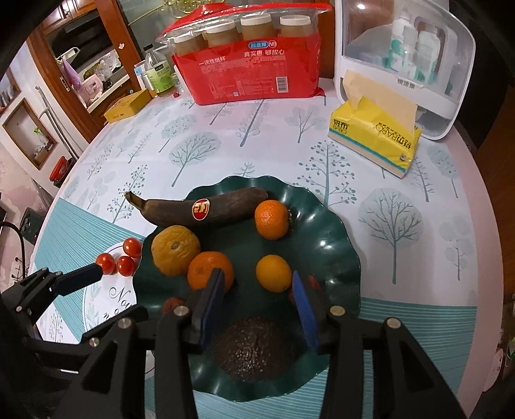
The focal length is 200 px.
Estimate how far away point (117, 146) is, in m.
0.393
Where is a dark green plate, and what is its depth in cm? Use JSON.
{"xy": [322, 232], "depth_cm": 19.4}
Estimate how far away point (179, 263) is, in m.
0.174
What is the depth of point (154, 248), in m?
0.174
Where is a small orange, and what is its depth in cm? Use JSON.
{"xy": [274, 273], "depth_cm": 16.7}
